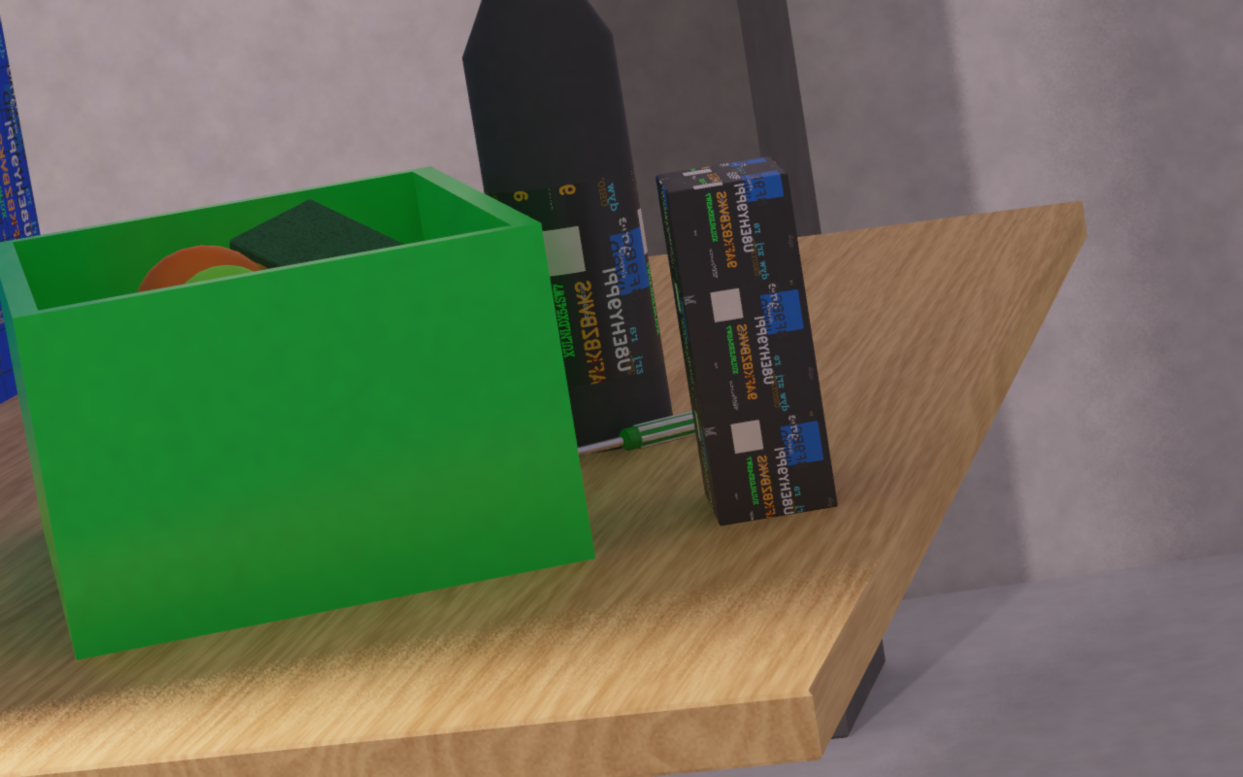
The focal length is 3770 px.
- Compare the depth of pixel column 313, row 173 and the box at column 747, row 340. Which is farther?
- It would be pixel column 313, row 173.
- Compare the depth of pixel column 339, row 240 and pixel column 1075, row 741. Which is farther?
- It would be pixel column 1075, row 741.
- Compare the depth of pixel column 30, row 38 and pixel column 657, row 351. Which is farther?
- It would be pixel column 30, row 38.
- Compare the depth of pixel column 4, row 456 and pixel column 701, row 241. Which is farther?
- It would be pixel column 4, row 456.
